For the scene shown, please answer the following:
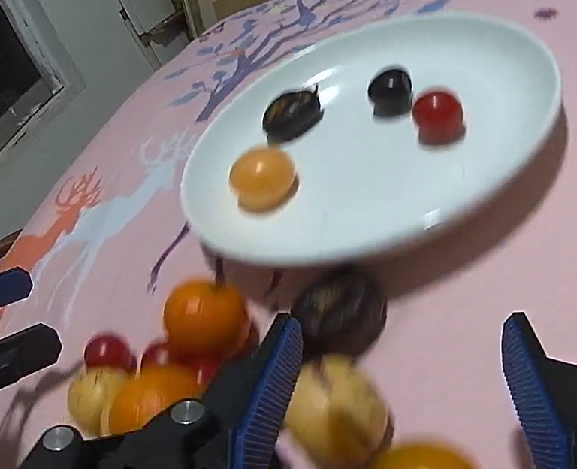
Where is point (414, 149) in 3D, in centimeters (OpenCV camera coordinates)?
(7.6, -5.2, 27.1)

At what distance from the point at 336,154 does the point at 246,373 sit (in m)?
0.228

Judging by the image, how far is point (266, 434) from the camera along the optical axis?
9.2 cm

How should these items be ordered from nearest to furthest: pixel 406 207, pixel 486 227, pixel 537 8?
pixel 486 227 < pixel 406 207 < pixel 537 8

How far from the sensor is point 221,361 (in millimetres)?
217

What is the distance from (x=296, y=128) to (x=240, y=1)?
54.62 inches

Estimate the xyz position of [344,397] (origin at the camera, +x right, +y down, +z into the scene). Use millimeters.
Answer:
(18, 57, 156)

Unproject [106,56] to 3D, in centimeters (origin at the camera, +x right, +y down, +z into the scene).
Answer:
(-68.0, -60.1, 147.7)

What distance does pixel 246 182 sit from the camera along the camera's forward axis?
0.288 meters

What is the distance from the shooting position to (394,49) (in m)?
0.356

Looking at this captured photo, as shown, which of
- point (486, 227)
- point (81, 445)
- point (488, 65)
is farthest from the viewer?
point (488, 65)

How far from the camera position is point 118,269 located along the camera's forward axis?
13.82 inches

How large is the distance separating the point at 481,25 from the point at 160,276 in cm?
29.7

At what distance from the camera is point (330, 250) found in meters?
0.204

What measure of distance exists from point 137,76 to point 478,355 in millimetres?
1681

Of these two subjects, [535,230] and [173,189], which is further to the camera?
[173,189]

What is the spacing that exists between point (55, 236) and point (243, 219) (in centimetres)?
27.5

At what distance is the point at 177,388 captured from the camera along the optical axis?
164mm

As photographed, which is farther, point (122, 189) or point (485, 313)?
point (122, 189)

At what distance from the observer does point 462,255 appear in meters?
0.210

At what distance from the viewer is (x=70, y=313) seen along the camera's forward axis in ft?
1.118

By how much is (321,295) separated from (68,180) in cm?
44.7

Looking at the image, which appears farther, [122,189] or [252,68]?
[252,68]
